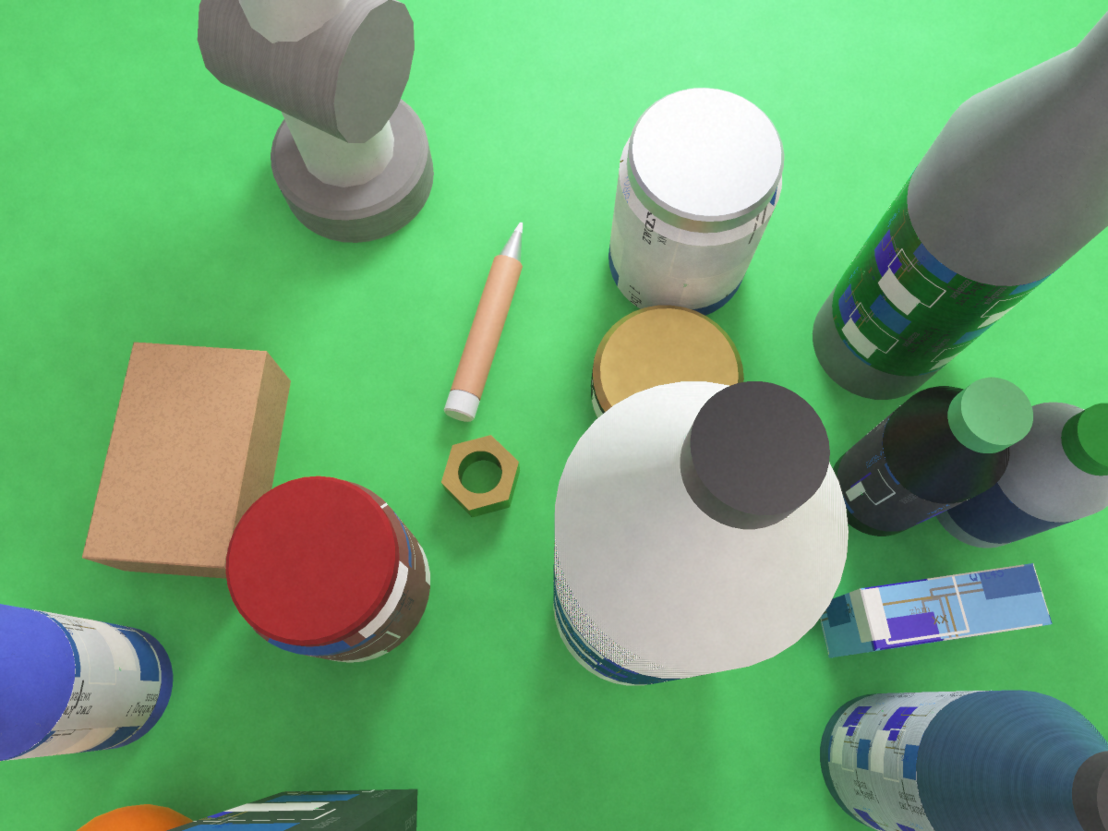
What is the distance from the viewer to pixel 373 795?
1.395 feet

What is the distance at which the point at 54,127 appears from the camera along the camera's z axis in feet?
1.900

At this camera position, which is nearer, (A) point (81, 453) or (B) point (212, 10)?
(B) point (212, 10)

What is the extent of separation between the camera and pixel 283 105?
44.3cm

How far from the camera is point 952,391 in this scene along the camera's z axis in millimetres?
398

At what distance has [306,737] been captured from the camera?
1.516 feet

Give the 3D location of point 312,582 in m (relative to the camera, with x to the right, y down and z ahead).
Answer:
(-0.106, 0.073, 0.386)

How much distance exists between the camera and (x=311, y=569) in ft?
1.271

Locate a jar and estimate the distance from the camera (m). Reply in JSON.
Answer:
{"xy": [693, 198], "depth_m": 0.430}

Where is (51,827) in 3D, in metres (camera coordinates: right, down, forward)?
(-0.257, 0.211, 0.448)

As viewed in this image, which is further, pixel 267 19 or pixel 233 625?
pixel 233 625

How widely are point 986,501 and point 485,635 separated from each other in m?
0.270

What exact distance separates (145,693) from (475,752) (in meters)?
0.169

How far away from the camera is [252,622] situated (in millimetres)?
381

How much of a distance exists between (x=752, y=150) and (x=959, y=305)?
0.410 ft

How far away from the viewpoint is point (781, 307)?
0.540m

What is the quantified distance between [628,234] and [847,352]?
140mm

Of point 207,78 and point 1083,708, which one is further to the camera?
point 207,78
